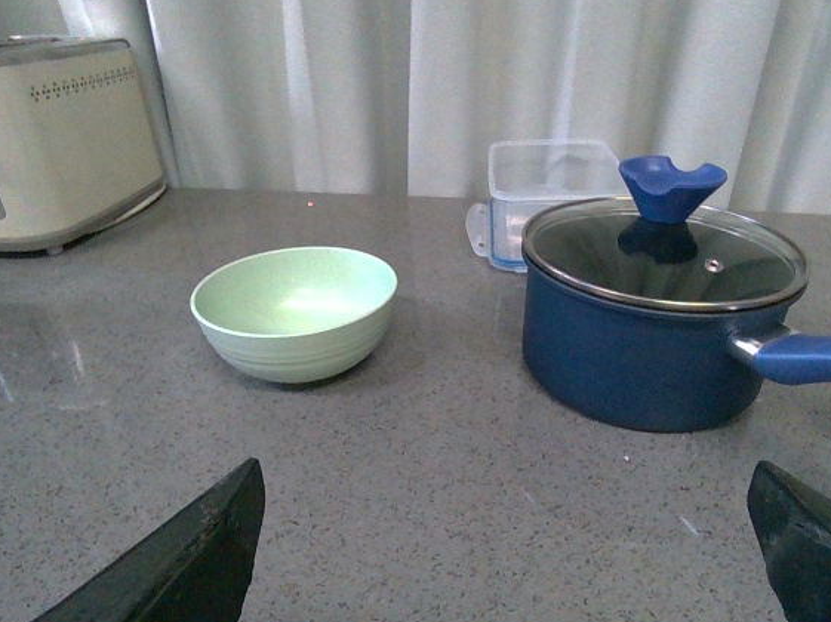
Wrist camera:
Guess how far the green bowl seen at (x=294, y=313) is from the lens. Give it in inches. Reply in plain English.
The range from the camera to the green bowl seen at (x=294, y=313) is 17.4 inches.

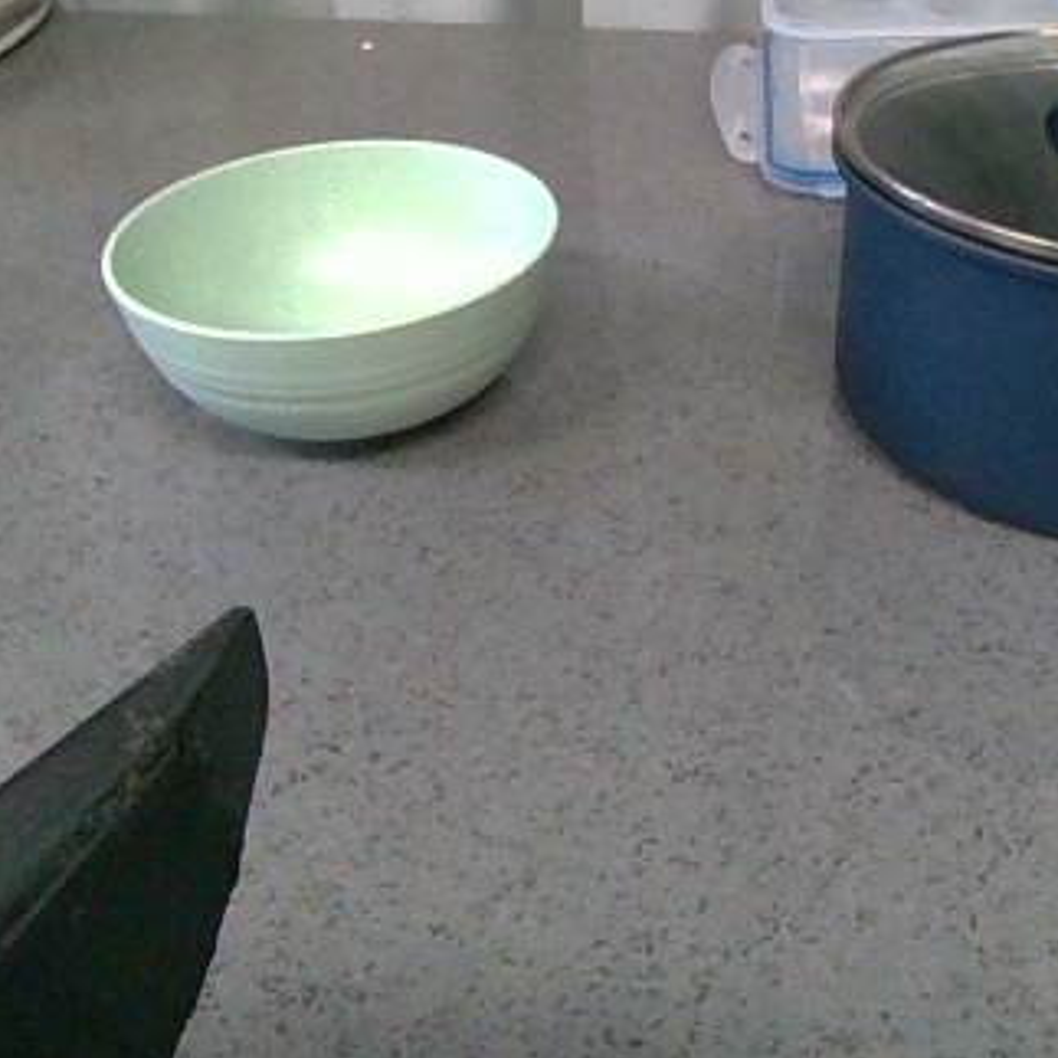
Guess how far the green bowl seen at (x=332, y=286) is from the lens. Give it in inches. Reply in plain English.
The range from the camera to the green bowl seen at (x=332, y=286) is 17.4 inches.

